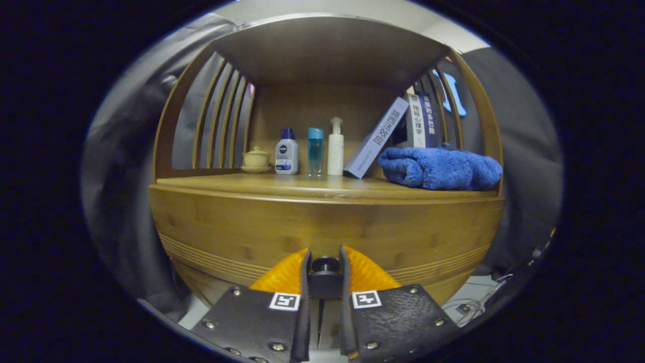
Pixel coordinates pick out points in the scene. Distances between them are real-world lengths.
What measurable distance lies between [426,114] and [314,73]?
0.360 m

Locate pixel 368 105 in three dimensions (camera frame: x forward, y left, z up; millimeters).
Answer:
(474, -141, 317)

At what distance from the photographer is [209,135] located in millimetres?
297

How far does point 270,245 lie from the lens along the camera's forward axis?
0.509 feet

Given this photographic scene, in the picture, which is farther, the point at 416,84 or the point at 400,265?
the point at 416,84

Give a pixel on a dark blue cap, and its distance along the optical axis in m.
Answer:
[287,134], 0.412 m

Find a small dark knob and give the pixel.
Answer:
(325, 264)

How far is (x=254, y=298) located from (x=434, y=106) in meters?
0.494

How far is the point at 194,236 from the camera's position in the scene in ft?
0.507

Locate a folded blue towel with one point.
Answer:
(439,168)

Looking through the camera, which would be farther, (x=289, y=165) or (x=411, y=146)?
(x=289, y=165)

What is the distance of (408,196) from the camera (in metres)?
0.152

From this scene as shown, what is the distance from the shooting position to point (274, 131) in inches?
19.42

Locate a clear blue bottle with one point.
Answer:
(315, 150)

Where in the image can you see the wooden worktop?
(303, 185)

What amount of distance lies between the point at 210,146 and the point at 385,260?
411mm

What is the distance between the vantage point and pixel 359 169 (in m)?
0.332

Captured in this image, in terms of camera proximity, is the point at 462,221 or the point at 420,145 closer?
the point at 462,221

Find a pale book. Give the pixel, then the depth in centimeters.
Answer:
(376, 138), 32.3 centimeters

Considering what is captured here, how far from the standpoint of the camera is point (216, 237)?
155 millimetres

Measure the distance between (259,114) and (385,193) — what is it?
0.531 meters

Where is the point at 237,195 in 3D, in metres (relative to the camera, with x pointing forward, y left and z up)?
(0.153, 0.091, -0.009)

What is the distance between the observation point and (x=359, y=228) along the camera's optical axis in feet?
0.495
